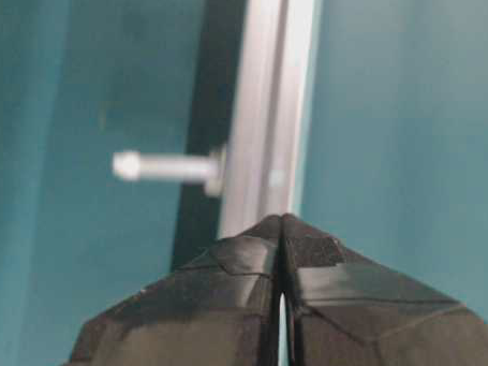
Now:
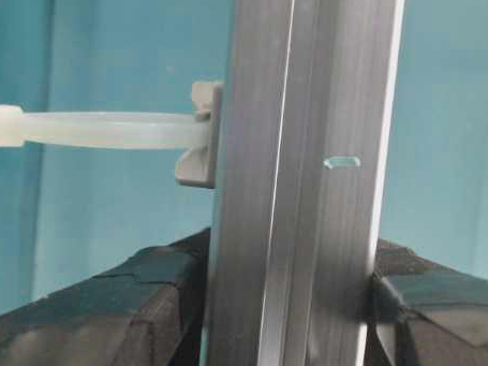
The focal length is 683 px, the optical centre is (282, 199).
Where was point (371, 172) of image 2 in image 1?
moved
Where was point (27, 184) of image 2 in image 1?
out of view
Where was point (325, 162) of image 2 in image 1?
moved
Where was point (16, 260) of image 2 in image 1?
out of view
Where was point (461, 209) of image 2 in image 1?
out of view
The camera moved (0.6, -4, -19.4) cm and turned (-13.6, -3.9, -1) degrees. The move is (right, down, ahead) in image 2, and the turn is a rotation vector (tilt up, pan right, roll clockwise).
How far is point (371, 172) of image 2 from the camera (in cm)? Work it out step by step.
Match in image 1: it moved, so can't triangulate
Depth by eye ≈ 11.6 cm
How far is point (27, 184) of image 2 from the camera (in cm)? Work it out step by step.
Match in image 1: out of view, so can't triangulate
Depth by eye ≈ 45.5 cm
